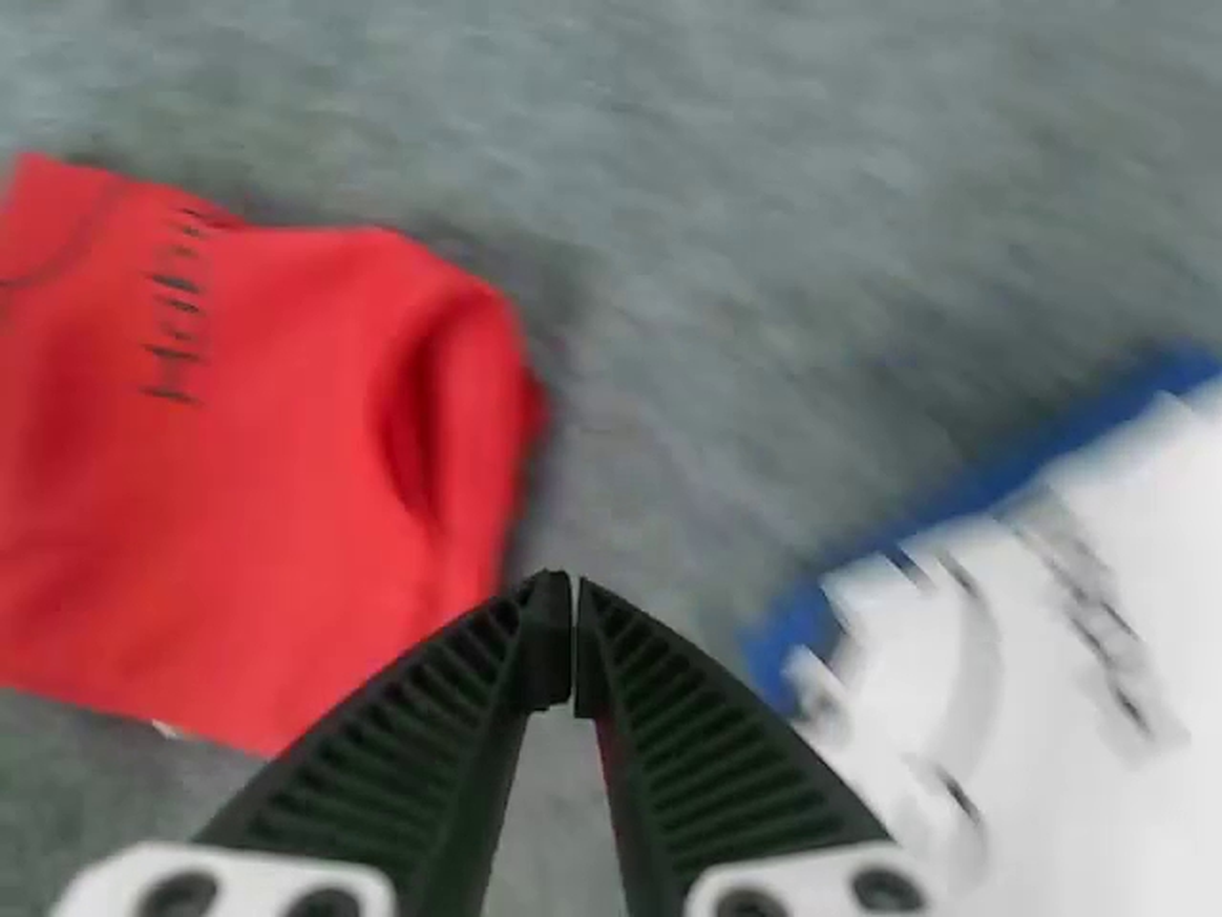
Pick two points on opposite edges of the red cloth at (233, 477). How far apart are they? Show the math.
True span ≈ 15.8 cm
Endpoints: (180, 727), (287, 230)
Span in the image = √((287 − 180)² + (727 − 230)²) = 508 px
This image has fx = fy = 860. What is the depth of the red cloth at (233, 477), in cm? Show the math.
Distance = focal length × true span / span in the image = 860 × 15.8 / 508 = 26.7 cm
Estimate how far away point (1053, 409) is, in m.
0.28
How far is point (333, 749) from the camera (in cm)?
9.2
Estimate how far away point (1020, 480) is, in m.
0.24
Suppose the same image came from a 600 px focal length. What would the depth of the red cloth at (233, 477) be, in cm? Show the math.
Distance = focal length × true span / span in the image = 600 × 15.8 / 508 = 18.7 cm
